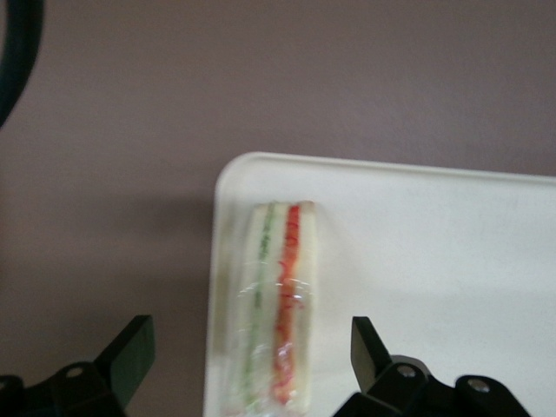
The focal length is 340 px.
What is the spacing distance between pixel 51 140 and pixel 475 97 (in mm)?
348

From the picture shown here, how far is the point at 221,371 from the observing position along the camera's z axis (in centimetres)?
29.8

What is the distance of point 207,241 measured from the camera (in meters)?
0.287

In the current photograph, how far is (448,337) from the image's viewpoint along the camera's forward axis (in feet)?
0.914

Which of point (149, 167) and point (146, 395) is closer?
point (149, 167)

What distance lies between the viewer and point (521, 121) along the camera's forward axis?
0.256m

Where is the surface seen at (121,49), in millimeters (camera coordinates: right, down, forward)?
(-130, -134, 274)

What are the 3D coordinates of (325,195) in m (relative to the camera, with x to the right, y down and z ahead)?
(0.036, -0.015, 0.274)

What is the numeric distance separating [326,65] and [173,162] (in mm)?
146

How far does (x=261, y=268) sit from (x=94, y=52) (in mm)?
226

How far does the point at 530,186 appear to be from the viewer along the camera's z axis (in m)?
0.260

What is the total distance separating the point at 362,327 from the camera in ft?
0.438

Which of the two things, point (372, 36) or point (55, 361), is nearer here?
point (372, 36)

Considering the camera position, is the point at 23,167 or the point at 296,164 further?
the point at 23,167

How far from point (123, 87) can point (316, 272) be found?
8.72 inches

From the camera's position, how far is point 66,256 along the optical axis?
299 mm

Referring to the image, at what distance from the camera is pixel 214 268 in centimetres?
28.7

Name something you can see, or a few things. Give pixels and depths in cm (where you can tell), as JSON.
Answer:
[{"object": "glossy film-wrapped white-bread sandwich", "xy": [276, 304]}, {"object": "smooth matt cream tray", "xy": [434, 261], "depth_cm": 27.3}]
